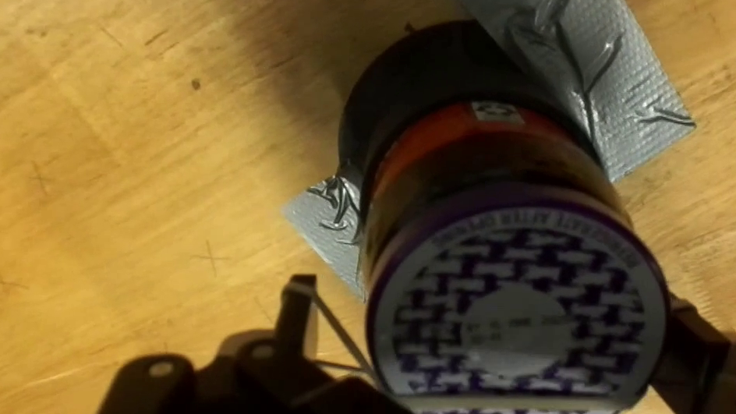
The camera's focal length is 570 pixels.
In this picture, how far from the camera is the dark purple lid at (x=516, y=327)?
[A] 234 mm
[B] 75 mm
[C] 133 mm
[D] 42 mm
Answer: C
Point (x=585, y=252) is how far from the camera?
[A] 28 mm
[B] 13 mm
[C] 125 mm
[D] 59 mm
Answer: C
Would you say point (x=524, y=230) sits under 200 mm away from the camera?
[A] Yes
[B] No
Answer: A
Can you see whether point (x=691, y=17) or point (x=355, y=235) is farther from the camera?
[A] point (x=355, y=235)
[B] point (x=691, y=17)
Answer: A
